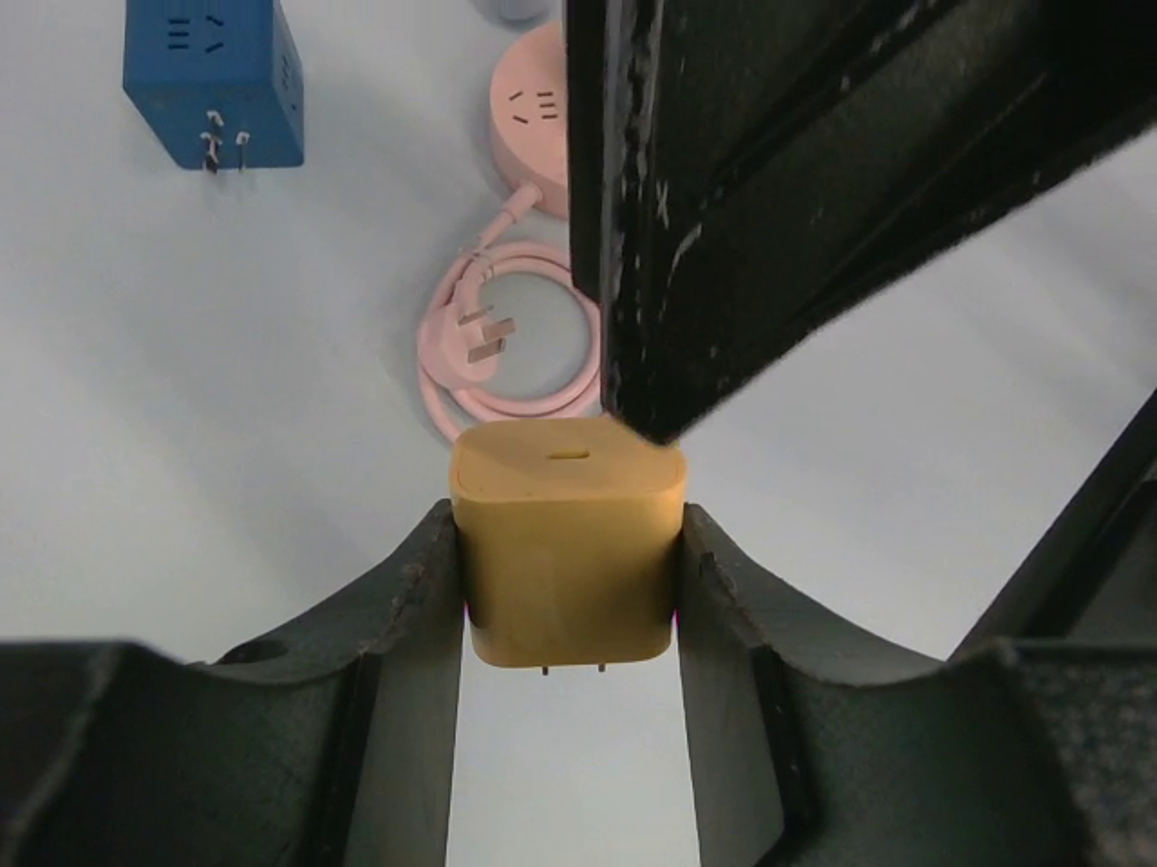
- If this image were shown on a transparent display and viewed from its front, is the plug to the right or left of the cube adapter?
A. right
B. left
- A. right
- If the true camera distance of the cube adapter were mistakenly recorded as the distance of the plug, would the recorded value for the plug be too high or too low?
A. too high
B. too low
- A. too high
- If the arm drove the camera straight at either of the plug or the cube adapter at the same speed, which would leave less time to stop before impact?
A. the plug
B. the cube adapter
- A. the plug
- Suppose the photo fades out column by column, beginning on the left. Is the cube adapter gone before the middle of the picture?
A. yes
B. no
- A. yes
